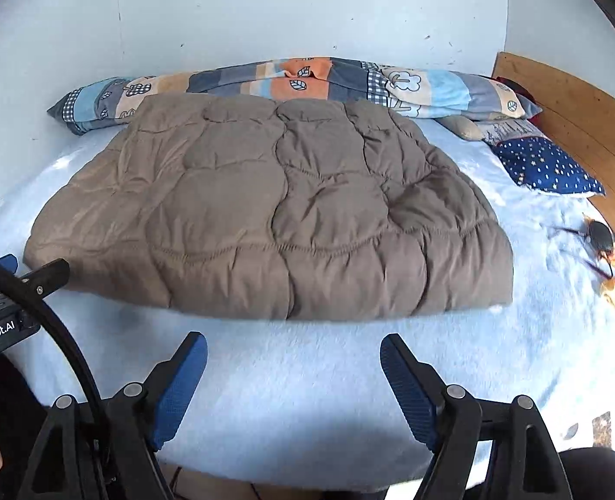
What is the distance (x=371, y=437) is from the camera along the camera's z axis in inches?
6.30

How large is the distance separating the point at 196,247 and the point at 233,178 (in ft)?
0.245

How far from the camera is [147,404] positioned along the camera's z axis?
0.059 meters

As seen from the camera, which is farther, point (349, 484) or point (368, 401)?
point (368, 401)

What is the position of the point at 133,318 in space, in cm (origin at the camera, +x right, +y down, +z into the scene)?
(-17.0, 6.5, 21.5)

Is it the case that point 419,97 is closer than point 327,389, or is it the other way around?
point 327,389

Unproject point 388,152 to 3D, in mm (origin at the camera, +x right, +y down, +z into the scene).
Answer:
(88, -106, 266)

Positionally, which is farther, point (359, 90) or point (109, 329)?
point (359, 90)

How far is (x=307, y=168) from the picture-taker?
23.3 centimetres

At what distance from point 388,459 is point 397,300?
12.4 cm

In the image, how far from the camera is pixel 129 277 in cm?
16.8

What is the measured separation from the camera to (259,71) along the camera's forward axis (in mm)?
720

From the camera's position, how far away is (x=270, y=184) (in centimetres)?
21.5

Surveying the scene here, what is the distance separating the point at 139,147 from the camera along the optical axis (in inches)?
10.33

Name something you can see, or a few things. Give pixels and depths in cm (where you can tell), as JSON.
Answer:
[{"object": "patchwork duvet", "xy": [290, 80], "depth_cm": 70.7}, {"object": "brown quilted jacket", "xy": [272, 212], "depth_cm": 19.7}, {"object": "dark insect-like toy", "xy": [600, 236]}, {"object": "black cable", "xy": [56, 329]}]

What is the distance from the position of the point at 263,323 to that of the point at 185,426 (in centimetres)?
11.2

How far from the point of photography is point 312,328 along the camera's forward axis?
0.220m

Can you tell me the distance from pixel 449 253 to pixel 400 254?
41 millimetres
